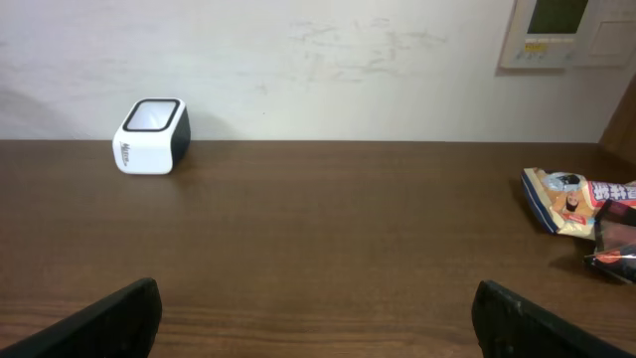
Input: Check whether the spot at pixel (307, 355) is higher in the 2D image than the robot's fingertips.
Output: No.
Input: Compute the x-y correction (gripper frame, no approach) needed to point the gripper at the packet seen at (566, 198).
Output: Right by 12.2 inches; down by 4.6 inches.
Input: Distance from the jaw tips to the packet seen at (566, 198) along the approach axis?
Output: Approximately 11.0 inches.
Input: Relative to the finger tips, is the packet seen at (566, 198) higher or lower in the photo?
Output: Higher.
